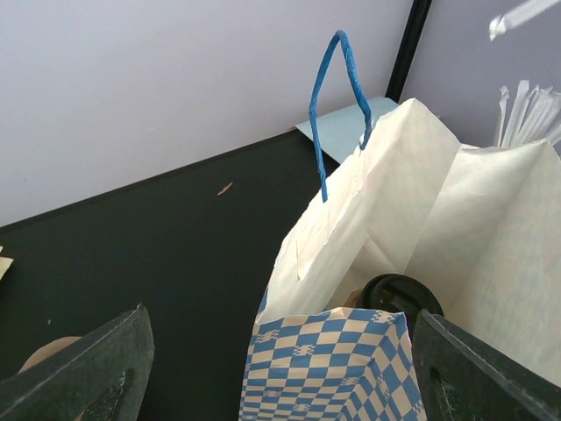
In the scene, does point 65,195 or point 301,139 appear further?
point 301,139

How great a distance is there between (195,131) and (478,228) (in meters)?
0.496

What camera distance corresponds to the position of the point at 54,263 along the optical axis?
486 millimetres

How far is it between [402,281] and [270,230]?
0.246m

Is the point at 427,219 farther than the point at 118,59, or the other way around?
the point at 118,59

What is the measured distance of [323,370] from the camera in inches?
7.87

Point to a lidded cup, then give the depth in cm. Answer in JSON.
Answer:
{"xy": [401, 296], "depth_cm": 35.4}

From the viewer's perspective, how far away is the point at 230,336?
430 mm

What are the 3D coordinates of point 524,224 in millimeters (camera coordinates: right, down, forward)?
(209, 10, 291)

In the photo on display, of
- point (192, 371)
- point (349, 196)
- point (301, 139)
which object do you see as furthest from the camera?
point (301, 139)

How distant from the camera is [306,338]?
0.588ft

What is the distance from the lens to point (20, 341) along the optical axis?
0.407 metres

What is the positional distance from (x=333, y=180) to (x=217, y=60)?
1.443 ft

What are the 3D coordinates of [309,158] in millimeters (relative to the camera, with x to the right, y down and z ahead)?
(58, -110, 700)

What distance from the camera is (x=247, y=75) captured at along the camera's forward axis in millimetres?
634

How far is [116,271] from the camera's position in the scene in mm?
484

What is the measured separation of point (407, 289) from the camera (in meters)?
0.360

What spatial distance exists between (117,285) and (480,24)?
0.833 meters
